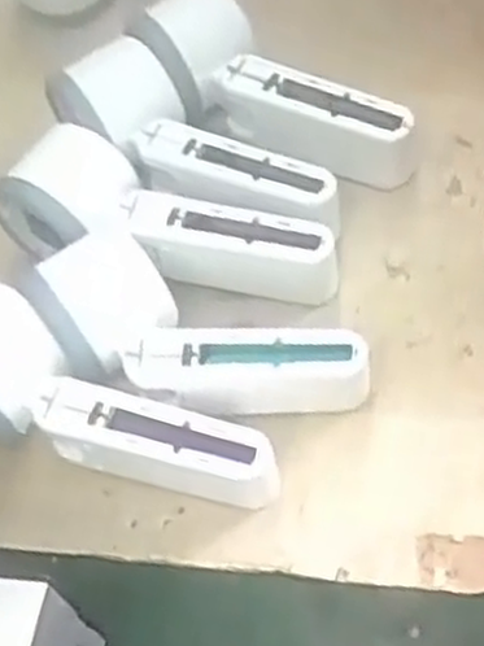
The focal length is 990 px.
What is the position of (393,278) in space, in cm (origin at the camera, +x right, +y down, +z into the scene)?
(7.5, -2.2, 48.1)

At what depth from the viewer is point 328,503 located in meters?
0.424

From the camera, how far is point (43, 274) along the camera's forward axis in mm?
461

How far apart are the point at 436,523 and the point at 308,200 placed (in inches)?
6.36

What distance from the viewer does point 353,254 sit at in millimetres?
492

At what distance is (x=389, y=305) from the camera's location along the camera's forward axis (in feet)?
1.553

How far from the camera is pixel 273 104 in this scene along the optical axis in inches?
19.75

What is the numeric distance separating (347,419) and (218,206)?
117 millimetres

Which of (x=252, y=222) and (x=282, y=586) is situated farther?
(x=252, y=222)

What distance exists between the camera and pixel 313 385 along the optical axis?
1.392 feet

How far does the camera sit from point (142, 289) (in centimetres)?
45.1

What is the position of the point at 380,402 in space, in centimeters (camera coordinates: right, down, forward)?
(6.3, 3.6, 44.4)

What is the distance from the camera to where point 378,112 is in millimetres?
489

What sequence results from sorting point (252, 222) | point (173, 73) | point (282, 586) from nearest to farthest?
1. point (282, 586)
2. point (252, 222)
3. point (173, 73)

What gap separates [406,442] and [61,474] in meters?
0.157

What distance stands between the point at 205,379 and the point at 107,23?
11.67 inches

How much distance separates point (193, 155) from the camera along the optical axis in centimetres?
49.2

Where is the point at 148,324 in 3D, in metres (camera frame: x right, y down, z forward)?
(-0.040, 0.001, 0.439)

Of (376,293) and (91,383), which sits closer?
(91,383)

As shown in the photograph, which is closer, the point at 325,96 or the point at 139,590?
the point at 139,590

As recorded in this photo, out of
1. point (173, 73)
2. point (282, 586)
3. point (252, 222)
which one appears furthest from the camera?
point (173, 73)

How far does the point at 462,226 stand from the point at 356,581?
0.185 meters

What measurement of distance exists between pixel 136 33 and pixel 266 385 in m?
0.217
